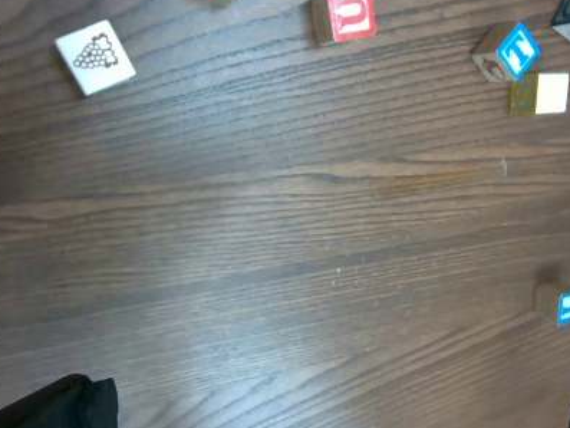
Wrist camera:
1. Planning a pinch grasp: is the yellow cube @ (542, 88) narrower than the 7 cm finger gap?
Yes.
